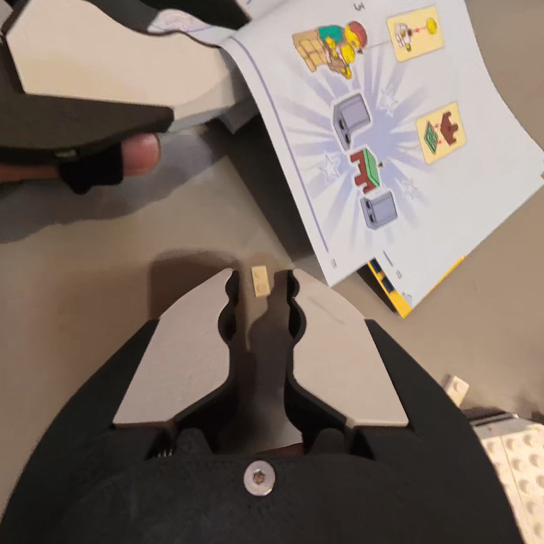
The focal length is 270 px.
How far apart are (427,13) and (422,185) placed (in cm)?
8.0

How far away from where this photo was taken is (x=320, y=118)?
11.8cm

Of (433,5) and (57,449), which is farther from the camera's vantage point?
(433,5)

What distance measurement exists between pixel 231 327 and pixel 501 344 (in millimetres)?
144

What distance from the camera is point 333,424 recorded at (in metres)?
0.063

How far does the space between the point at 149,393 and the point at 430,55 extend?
0.191 metres

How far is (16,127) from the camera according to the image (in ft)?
0.234

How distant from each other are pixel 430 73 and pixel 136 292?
0.613 ft

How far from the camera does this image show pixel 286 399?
7.5 centimetres

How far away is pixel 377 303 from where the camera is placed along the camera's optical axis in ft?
0.484

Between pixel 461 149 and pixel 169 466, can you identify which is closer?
pixel 169 466

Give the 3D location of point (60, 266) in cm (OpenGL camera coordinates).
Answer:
(-11.4, 0.2, -14.4)

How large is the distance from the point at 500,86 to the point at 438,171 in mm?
96

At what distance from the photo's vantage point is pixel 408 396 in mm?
67

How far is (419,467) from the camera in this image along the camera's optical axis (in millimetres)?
53

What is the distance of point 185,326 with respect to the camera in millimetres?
89

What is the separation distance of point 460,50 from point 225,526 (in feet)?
0.713

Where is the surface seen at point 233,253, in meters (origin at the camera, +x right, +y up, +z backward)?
(-0.022, 0.009, -0.151)

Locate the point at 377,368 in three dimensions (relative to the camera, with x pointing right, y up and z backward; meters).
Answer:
(0.030, -0.028, -0.075)

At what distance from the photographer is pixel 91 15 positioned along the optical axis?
0.267 feet
